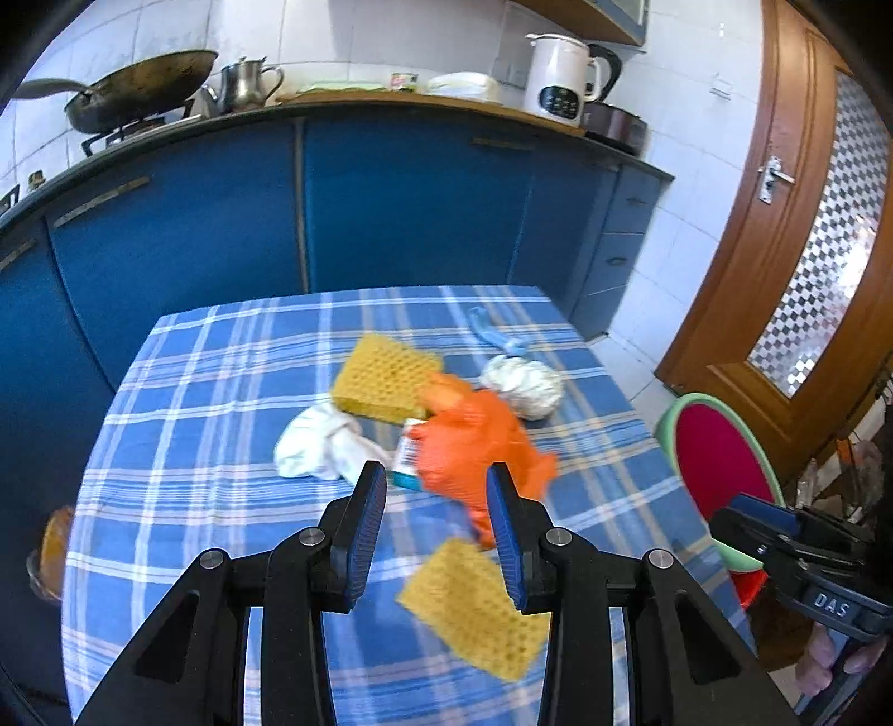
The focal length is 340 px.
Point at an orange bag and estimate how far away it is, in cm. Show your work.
Pixel: (473, 429)
Opposite edges: (432, 491), (511, 412)
Size in pixels = √((511 - 432)² + (491 - 412)²) = 112 px
Physical size ≈ 6.7 cm
Depth = focal length · physical size / size in pixels = 340 · 6.7 / 112 = 20.3 cm
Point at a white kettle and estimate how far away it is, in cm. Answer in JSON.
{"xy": [556, 101], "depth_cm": 63.0}
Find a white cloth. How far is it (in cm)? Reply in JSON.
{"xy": [323, 442], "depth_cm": 21.5}
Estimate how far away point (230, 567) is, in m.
0.065
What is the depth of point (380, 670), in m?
0.142
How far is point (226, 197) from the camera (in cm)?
34.1
